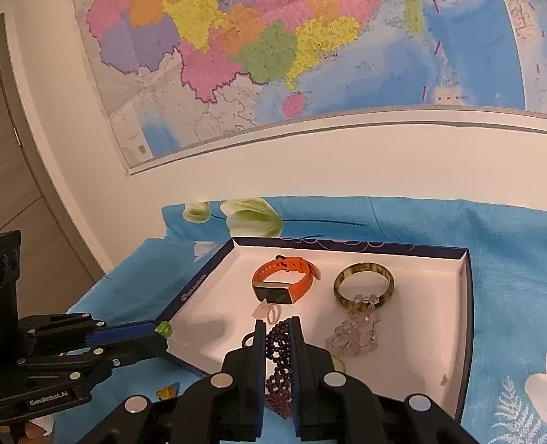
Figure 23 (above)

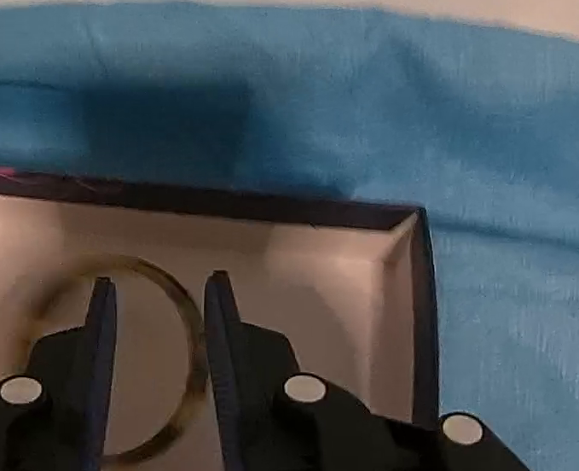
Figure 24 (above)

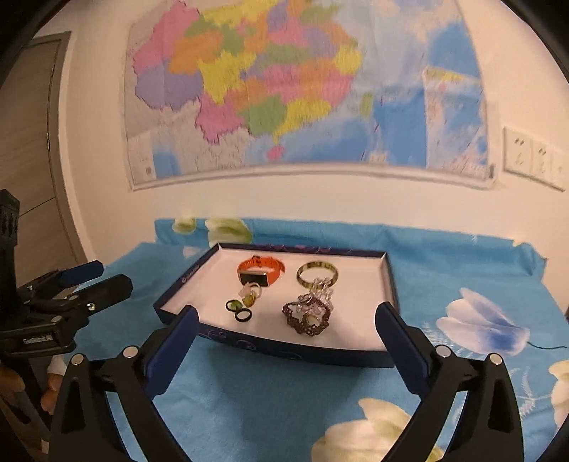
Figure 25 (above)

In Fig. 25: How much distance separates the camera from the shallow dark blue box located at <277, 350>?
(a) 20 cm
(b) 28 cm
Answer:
(a) 20 cm
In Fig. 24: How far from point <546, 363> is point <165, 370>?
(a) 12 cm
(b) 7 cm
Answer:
(a) 12 cm
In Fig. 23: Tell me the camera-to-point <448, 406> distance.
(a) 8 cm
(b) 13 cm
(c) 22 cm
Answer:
(b) 13 cm
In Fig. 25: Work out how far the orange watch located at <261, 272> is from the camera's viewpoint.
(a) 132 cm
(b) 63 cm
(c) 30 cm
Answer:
(c) 30 cm
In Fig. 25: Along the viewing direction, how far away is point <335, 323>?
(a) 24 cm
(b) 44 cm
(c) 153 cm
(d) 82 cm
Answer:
(a) 24 cm
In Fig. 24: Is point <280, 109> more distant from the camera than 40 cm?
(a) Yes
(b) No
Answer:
(b) No
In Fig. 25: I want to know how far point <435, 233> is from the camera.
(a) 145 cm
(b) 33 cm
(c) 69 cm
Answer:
(b) 33 cm
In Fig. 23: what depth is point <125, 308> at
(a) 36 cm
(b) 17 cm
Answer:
(a) 36 cm
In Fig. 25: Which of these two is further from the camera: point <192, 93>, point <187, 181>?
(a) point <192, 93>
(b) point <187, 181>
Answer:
(b) point <187, 181>
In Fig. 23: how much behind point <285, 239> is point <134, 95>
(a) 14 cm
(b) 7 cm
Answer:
(a) 14 cm
